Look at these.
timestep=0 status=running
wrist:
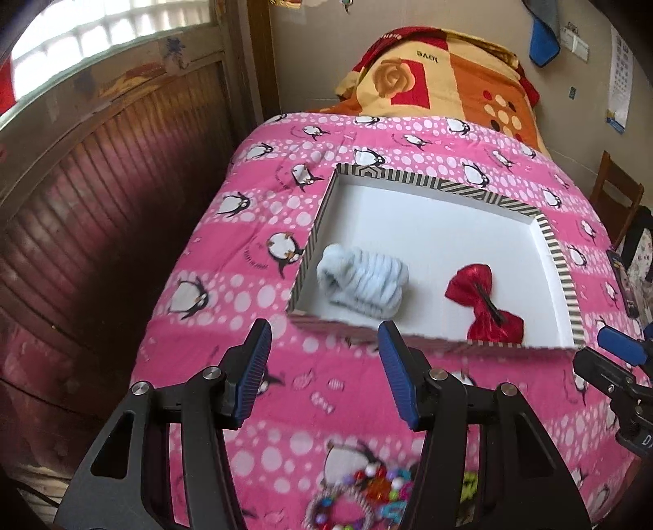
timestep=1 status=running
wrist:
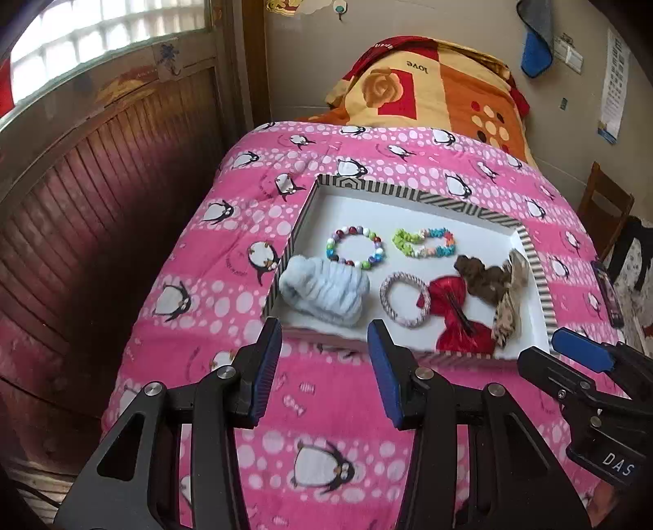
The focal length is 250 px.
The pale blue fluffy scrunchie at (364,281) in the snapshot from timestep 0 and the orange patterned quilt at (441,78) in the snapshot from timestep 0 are 0.561 meters apart.
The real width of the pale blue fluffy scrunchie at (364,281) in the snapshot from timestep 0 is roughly 0.079 meters.
